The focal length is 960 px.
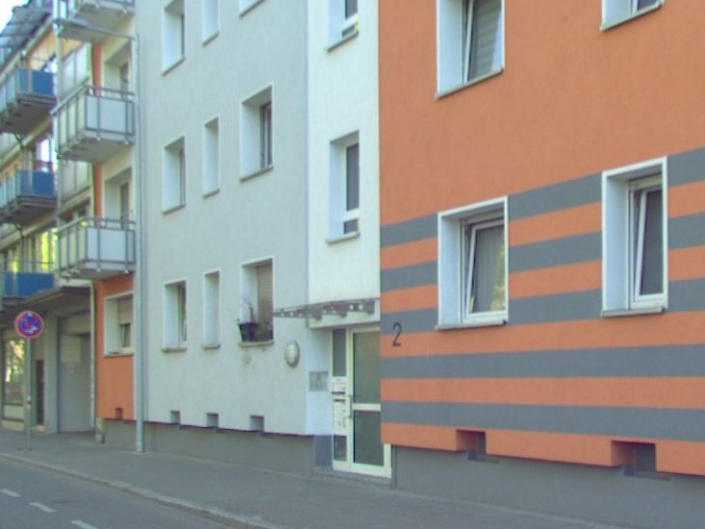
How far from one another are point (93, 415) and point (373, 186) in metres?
12.9

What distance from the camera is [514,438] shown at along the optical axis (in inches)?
403

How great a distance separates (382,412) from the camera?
526 inches

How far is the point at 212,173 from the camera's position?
18.3m

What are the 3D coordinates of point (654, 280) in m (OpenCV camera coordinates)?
(3.03, 0.15, 9.49)

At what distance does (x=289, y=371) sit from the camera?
14.9 metres

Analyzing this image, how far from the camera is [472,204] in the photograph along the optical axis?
1117 centimetres

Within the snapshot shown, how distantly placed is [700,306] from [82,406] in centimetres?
2371

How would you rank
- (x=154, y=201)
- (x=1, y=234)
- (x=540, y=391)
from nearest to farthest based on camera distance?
1. (x=540, y=391)
2. (x=154, y=201)
3. (x=1, y=234)

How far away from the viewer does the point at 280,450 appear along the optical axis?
15466 millimetres

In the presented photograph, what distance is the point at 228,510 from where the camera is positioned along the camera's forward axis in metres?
11.7

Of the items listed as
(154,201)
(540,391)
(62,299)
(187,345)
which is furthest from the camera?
(62,299)

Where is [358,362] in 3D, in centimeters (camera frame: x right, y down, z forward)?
(10, 140, 1413)

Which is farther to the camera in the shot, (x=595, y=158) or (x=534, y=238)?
(x=534, y=238)

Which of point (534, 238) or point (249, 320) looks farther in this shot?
point (249, 320)

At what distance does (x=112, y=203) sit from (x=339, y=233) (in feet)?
35.8

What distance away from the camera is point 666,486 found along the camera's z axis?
8649 mm

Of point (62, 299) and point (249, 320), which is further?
point (62, 299)

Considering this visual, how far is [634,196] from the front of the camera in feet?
31.2

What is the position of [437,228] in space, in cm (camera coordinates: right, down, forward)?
(104, -41, 1169)

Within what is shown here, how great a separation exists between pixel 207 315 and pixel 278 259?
3.16 meters

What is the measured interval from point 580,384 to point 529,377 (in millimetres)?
793

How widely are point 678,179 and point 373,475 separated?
6614 mm
